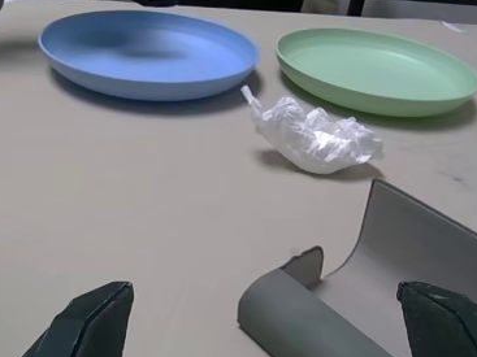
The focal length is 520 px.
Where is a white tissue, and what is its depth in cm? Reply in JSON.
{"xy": [321, 146], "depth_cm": 33.6}
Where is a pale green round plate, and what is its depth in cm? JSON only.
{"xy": [368, 72], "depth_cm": 50.8}
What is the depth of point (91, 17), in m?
0.501
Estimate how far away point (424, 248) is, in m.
0.240
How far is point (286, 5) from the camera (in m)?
0.964
